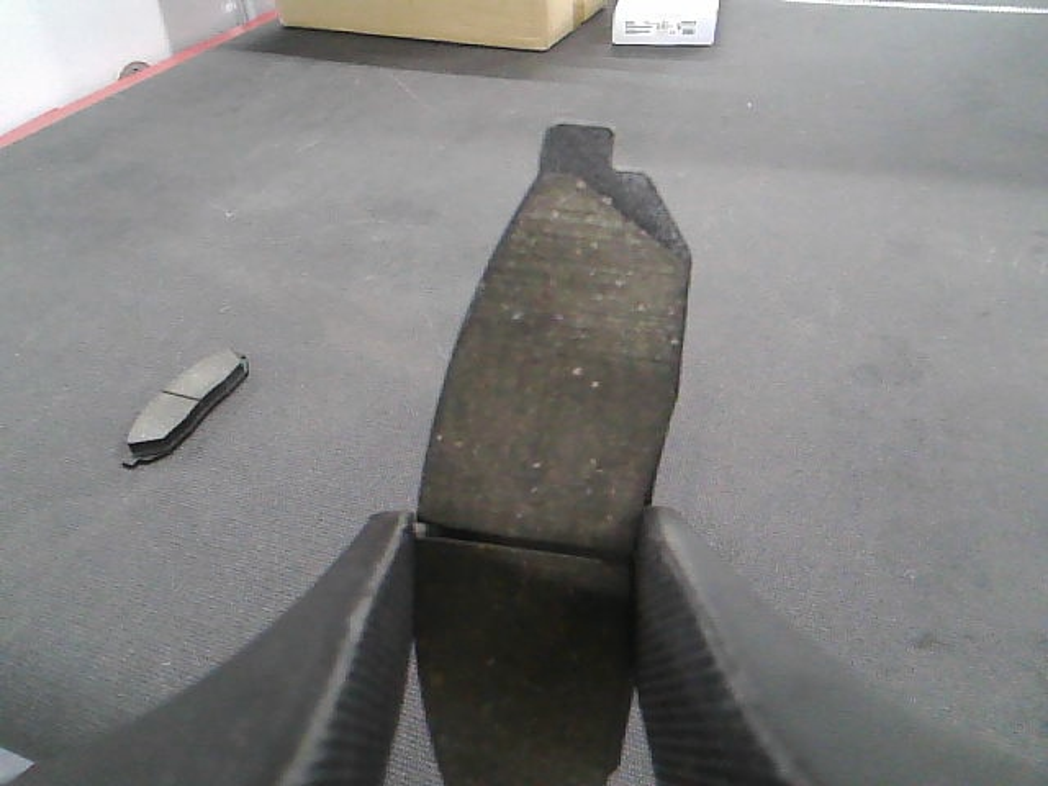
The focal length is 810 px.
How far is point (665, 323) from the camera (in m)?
0.12
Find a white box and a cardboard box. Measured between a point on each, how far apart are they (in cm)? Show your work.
White box: pixel (685, 28), depth ≈ 111.5 cm
Cardboard box: pixel (493, 23), depth ≈ 114.0 cm
Gap across the image ≈ 26.4 cm
Depth gap = 114.0 - 111.5 = 2.5 cm
Distance = √(gap across the image² + depth gap²) = √(26.4² + 2.5²) = 26.5 cm
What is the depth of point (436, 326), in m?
0.61
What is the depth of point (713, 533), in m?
0.45
